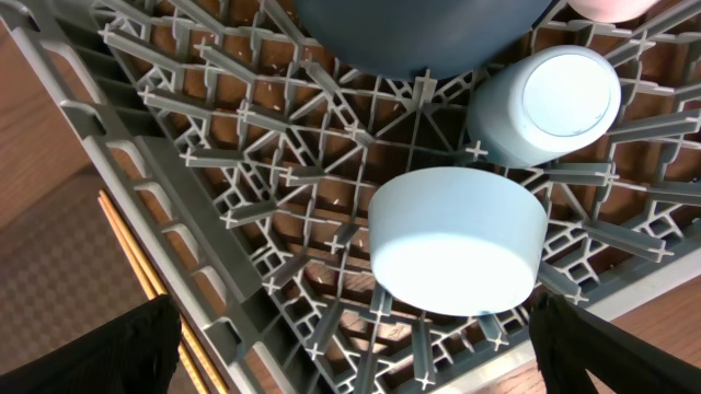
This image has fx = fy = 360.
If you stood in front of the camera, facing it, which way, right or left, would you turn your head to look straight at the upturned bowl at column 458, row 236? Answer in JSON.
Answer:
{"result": "left"}
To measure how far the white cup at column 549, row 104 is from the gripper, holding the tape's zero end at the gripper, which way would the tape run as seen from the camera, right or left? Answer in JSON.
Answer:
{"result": "right"}
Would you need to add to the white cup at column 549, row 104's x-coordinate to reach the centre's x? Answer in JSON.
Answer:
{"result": "no"}
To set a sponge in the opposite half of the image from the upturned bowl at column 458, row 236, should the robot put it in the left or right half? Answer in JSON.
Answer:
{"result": "left"}
